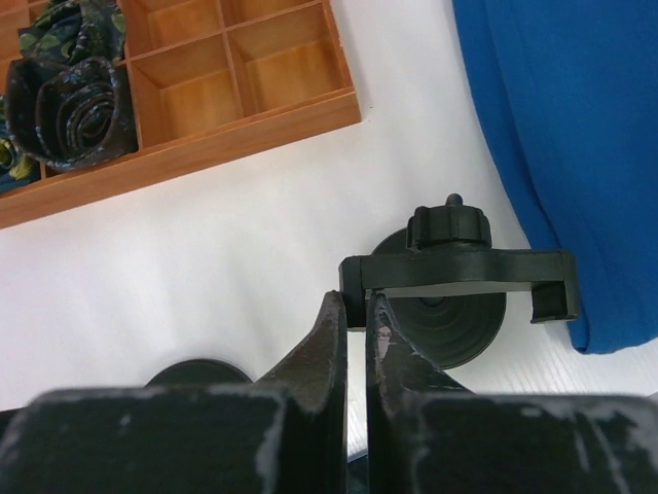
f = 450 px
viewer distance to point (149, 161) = 36 centimetres.
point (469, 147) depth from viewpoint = 36 centimetres.
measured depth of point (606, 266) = 29 centimetres.
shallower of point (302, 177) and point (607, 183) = Point (607, 183).
